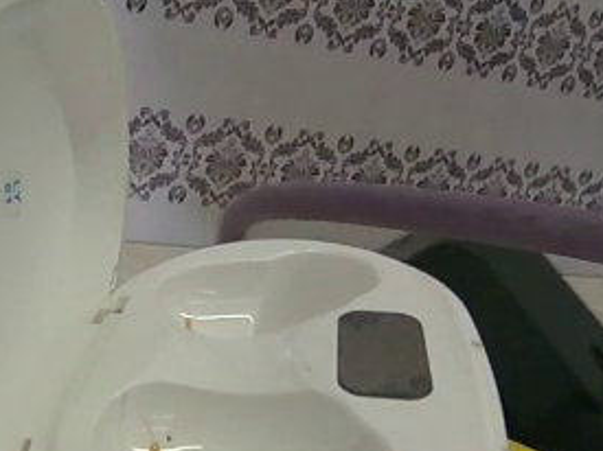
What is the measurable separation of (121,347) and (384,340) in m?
0.03

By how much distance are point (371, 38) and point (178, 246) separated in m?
0.21

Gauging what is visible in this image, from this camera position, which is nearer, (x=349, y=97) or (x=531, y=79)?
(x=349, y=97)

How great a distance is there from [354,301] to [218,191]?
551mm

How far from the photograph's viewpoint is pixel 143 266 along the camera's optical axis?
23.83 inches

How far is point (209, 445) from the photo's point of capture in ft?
0.24

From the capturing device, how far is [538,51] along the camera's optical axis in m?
0.67

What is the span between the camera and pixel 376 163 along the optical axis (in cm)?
67.2

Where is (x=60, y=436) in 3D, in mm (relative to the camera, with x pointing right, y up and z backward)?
(-19, -17, -70)

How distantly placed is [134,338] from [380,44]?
1.831ft

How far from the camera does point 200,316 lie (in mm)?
94

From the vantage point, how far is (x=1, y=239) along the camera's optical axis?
85 mm

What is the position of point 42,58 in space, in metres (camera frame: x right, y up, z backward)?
(-0.027, 0.018, -0.089)

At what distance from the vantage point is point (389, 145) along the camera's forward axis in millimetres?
668

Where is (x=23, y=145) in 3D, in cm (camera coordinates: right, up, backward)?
(-2.9, 0.8, -8.9)

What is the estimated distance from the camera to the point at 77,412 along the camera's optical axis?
73 millimetres

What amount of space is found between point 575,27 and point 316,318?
2.111 ft

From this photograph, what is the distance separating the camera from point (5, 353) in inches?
3.18

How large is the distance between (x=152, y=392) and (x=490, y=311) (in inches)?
5.15
